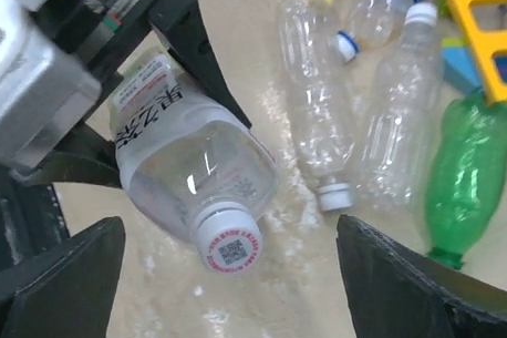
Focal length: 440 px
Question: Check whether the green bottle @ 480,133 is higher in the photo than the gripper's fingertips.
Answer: Yes

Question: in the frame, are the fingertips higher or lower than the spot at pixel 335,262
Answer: Higher

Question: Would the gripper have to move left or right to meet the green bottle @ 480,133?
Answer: Right

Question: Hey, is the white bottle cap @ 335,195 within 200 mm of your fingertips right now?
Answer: No

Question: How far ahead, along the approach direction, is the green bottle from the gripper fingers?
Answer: Approximately 177 mm

